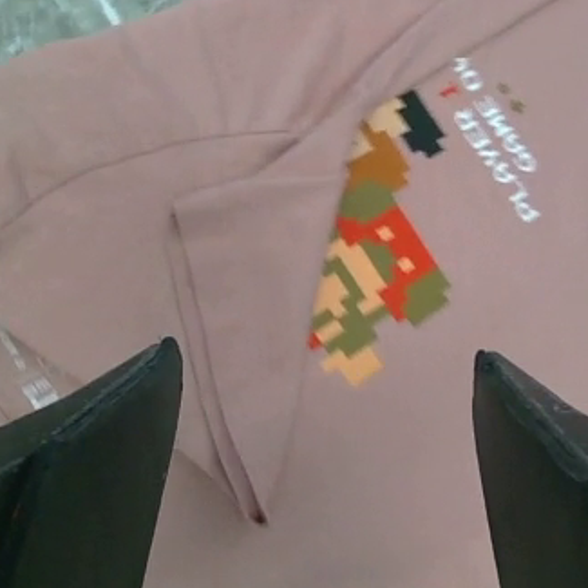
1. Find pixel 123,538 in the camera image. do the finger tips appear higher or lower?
higher
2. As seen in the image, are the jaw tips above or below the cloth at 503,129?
below
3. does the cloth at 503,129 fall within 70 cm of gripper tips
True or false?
true
